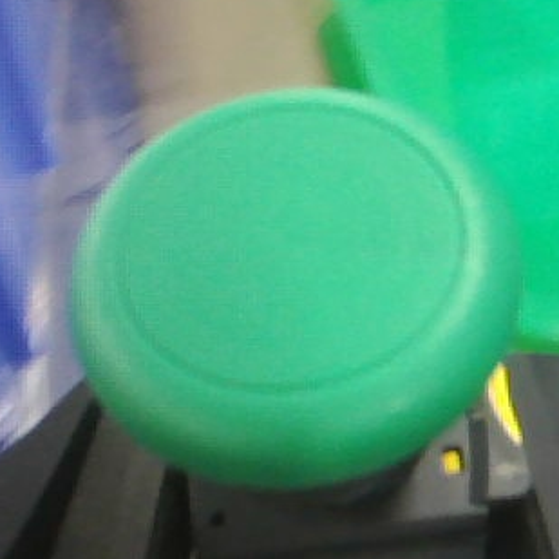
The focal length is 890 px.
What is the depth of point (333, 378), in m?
0.065
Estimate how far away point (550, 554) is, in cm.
8.0
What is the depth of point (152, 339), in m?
0.068
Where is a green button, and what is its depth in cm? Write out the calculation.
Location: (295, 279)
Edges: (141, 441), (444, 138)
Size in the image = √((444 - 141)² + (441 - 138)²) = 429 px
True size ≈ 3.6 cm
Distance from the camera = focal length · true size / size in the image = 890 · 3.6 / 429 = 7.5 cm
